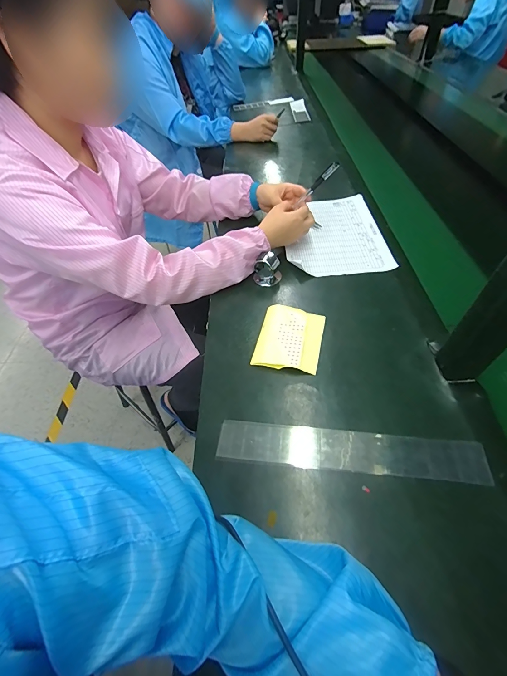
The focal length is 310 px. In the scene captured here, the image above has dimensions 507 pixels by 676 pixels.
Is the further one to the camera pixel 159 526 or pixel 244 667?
pixel 244 667

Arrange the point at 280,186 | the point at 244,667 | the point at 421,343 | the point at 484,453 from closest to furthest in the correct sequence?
the point at 244,667 → the point at 484,453 → the point at 421,343 → the point at 280,186

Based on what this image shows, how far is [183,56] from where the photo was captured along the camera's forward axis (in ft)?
4.186

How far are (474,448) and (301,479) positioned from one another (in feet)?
0.710

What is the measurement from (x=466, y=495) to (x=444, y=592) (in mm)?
103

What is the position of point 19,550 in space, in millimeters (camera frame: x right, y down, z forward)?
(-104, 94, 138)

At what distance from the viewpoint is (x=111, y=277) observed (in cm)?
53.1

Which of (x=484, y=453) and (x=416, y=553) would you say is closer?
(x=416, y=553)

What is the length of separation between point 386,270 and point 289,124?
96.3 cm

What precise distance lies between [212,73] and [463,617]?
5.971 ft

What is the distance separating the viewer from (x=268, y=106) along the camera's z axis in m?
1.465

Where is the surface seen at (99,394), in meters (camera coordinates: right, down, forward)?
(-0.657, 0.243, 1.332)

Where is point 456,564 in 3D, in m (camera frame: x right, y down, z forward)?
(0.205, 0.228, 0.315)

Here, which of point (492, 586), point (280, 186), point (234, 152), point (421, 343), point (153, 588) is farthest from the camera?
point (234, 152)

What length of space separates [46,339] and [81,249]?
0.339 meters

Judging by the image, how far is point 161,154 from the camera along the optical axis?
1.279 metres

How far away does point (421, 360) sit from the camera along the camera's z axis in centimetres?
46.6

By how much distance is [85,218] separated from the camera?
0.512m

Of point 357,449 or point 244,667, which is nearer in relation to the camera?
point 244,667

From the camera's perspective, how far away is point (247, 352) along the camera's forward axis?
0.500 metres

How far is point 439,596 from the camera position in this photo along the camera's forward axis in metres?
0.297

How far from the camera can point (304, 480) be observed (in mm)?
368

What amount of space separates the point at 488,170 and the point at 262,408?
5.997 ft
